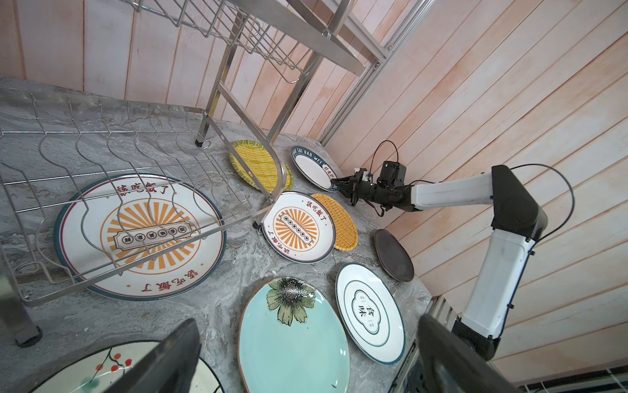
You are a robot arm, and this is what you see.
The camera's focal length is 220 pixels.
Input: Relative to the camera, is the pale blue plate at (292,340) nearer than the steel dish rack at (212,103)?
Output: Yes
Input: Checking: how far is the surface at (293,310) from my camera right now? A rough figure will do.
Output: 38 cm
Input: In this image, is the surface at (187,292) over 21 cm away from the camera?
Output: Yes
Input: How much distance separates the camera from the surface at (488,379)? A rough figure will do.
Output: 6 cm
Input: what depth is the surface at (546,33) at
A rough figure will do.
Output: 57 cm
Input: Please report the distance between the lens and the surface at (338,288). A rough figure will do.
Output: 47 cm
